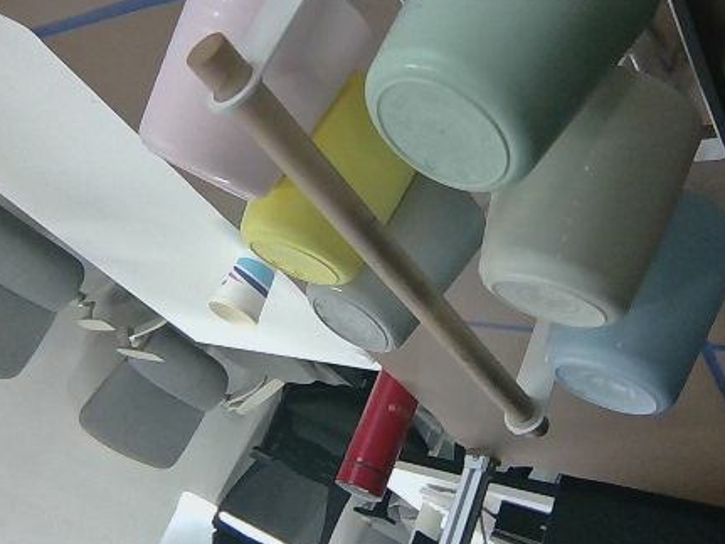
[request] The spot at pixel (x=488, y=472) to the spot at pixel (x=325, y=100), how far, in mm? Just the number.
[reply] 875
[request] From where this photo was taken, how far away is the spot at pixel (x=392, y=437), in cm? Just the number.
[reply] 103.1
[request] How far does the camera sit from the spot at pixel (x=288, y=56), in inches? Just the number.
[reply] 11.5
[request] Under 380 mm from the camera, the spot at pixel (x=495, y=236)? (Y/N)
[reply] Y
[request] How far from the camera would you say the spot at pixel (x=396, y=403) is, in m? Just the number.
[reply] 1.031
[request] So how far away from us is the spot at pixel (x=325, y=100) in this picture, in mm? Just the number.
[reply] 316
